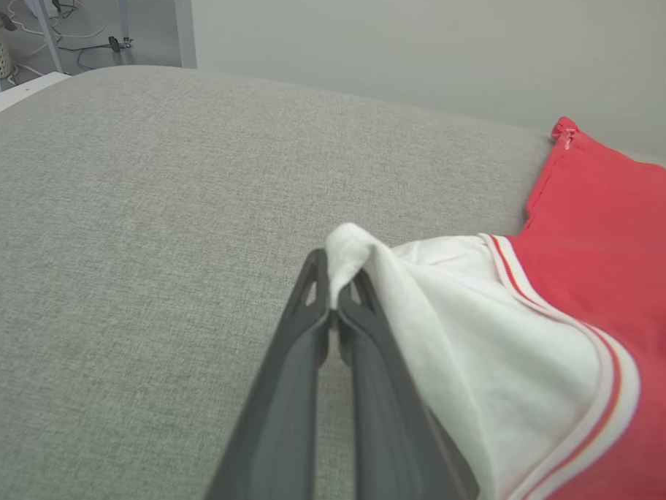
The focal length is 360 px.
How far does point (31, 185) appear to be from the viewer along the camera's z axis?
0.208 meters

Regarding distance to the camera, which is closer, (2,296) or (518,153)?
(2,296)

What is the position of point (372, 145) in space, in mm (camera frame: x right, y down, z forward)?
(32, -86, 290)

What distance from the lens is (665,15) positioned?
47.1 cm

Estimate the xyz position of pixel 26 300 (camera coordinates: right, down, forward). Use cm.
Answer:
(-14.2, 2.4, 15.6)

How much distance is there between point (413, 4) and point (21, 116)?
0.510 meters

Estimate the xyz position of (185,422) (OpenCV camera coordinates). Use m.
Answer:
(-0.057, 0.067, 0.137)

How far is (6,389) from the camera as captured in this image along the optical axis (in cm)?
13.2

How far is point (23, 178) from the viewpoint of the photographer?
0.693 feet

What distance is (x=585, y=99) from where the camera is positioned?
565 millimetres

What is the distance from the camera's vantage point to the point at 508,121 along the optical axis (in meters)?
0.606

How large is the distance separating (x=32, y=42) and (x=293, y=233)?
5.272 feet

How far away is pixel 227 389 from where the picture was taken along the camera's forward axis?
14.7cm

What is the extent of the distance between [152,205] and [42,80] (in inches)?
30.47

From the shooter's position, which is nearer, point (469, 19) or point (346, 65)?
point (469, 19)

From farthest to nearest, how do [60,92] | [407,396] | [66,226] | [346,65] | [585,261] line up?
[346,65] > [60,92] > [585,261] > [66,226] > [407,396]

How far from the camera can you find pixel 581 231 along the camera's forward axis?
24.3 cm

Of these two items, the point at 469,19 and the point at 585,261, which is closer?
the point at 585,261

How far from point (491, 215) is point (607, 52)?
18.96 inches

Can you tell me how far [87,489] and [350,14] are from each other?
61.4cm

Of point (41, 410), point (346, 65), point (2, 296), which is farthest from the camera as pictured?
point (346, 65)

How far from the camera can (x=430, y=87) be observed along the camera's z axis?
0.587m

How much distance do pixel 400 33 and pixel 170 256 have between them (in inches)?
20.62
